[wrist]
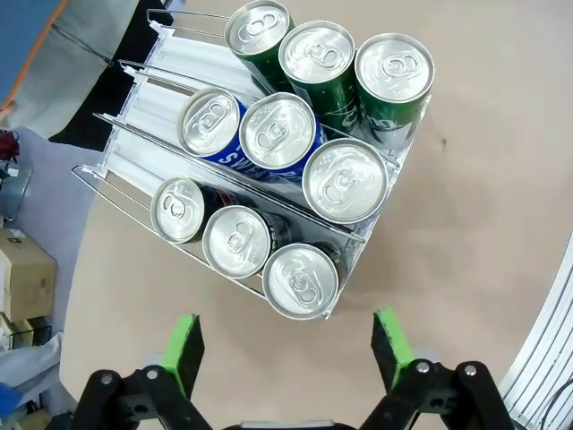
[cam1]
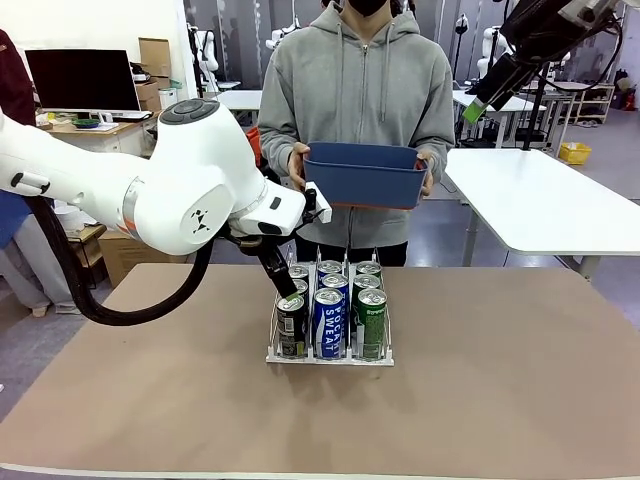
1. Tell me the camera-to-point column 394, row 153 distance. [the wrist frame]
About 0.304 metres.
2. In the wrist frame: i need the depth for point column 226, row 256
About 0.228 metres.
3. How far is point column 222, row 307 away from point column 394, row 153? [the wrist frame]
About 0.255 metres.
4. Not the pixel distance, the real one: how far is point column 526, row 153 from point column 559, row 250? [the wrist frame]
About 0.113 metres.
